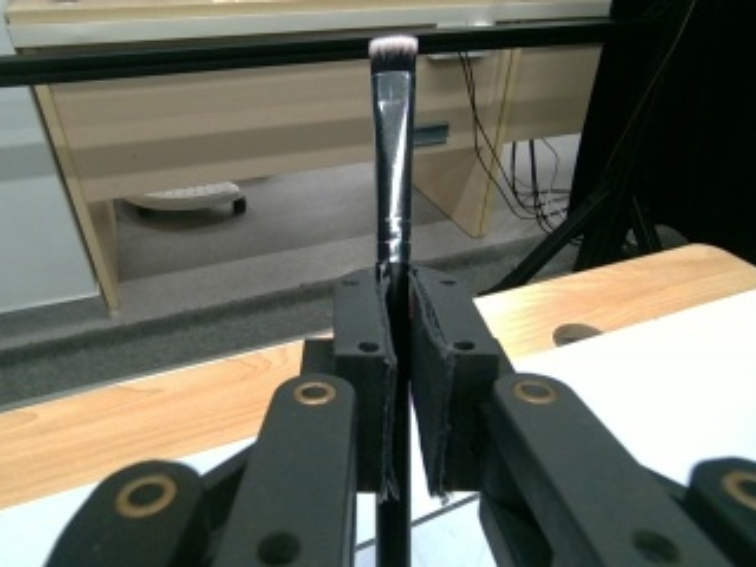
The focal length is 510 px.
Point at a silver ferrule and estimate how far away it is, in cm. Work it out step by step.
Position in the image: (393, 83)
Opposite edges: (393, 72), (393, 261)
Size in pixels = 261 - 72 = 189 px
True size ~ 3.9 cm
Distance = focal length * true size / size in pixels = 510 * 3.9 / 189 = 10.5 cm
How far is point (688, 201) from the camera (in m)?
1.259
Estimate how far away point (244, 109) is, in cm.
123.8
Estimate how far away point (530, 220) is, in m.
1.847
